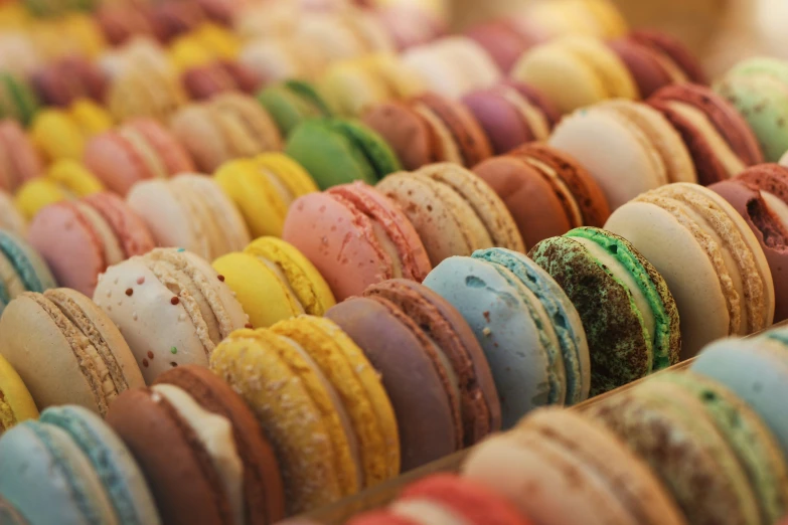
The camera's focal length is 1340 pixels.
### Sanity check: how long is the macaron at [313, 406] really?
about 4.3 cm

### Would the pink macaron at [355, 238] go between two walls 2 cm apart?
no

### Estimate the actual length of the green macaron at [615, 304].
about 4.1 cm

